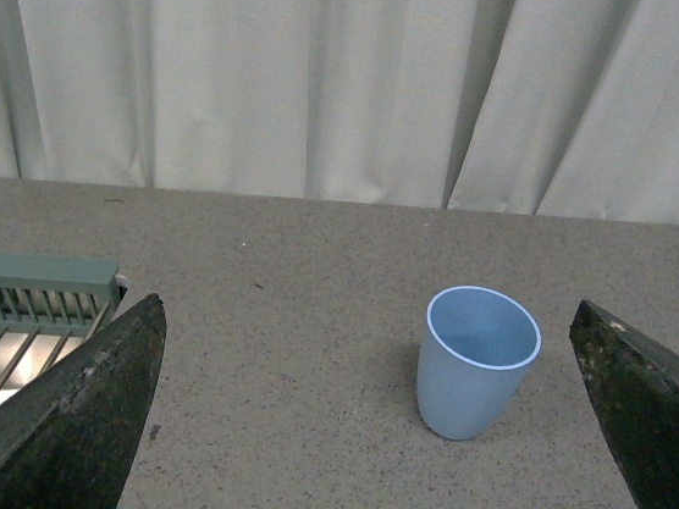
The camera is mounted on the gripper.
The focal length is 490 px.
the blue cup forward distance from tips along the tool axis	0.206 m
Cam-frame TCP up/down to face the blue cup	down
side shift to align with the blue cup	right by 0.119 m
